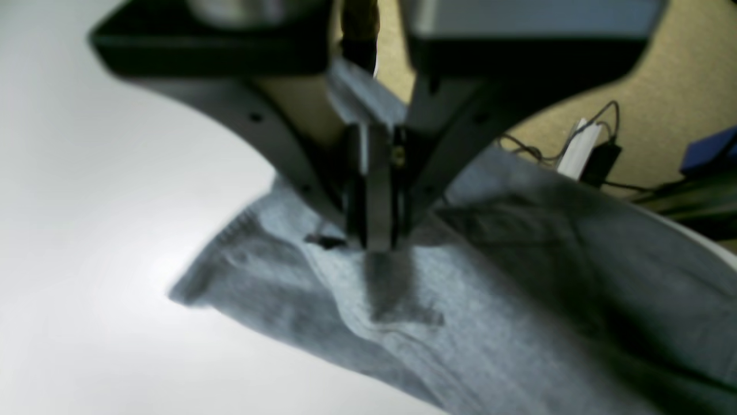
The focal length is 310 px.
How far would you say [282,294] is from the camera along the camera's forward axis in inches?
8.24

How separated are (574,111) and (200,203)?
1.104 meters

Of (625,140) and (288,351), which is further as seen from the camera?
(625,140)

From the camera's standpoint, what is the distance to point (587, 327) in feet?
0.635

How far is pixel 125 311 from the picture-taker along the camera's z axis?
0.240 metres

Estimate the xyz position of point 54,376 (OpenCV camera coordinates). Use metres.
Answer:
(-0.248, 0.132, 0.237)

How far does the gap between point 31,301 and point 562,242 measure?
0.409m

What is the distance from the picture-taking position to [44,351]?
0.790ft

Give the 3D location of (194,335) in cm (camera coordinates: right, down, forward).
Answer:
(-13.0, 9.4, 23.3)

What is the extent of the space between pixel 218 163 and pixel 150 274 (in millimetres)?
100

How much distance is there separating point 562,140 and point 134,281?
3.584 ft

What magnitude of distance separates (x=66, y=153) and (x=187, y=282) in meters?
0.180

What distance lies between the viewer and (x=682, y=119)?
3.094 ft

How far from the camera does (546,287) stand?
20.0cm

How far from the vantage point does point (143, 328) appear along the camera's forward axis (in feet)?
0.777

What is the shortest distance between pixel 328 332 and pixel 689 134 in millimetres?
1276

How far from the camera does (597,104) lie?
0.973 meters

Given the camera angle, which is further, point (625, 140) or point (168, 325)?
point (625, 140)

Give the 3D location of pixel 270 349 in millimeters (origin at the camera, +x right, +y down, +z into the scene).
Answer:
(-72, 103, 226)

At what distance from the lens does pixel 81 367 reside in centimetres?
23.6
